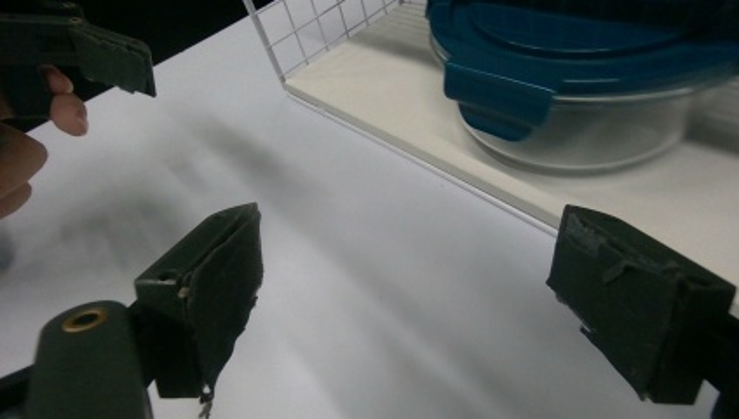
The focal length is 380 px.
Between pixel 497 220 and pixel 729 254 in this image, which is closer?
pixel 729 254

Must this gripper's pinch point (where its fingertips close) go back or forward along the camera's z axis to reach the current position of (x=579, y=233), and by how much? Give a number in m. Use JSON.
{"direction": "back", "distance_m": 0.030}

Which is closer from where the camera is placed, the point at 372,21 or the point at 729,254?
the point at 729,254

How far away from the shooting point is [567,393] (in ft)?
0.482

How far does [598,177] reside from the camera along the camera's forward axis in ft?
0.633

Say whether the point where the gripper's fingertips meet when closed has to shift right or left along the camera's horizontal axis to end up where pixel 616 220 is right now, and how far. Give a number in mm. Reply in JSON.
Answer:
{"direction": "right", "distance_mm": 45}

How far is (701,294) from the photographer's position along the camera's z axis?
0.060m

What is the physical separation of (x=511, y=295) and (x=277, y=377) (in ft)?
0.379

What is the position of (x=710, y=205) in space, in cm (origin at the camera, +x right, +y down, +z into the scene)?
(15.4, -0.2, 16.9)

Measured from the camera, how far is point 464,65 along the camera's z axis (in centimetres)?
16.2

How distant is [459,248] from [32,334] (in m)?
0.253

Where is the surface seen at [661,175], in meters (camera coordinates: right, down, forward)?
(0.144, -0.016, 0.185)

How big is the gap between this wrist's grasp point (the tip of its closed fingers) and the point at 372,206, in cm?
11.9

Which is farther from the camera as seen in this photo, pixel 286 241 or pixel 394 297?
pixel 286 241

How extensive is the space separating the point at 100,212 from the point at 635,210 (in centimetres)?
34.7

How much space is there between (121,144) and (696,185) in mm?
420

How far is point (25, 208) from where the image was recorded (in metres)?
0.309

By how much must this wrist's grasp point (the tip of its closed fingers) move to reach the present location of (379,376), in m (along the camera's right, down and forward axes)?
(-0.004, 0.067, 0.054)

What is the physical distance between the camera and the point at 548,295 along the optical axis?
173mm

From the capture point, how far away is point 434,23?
0.194 m

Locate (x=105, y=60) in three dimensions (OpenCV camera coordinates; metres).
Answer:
(-0.125, -0.070, 0.178)

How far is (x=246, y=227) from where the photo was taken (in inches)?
3.25

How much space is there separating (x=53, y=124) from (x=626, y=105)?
1.654 ft

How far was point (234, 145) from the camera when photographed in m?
0.305

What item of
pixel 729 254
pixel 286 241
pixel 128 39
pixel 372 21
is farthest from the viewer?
pixel 372 21

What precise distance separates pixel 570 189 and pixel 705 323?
0.141 metres

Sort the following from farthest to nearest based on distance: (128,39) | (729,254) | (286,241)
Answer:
1. (286,241)
2. (128,39)
3. (729,254)
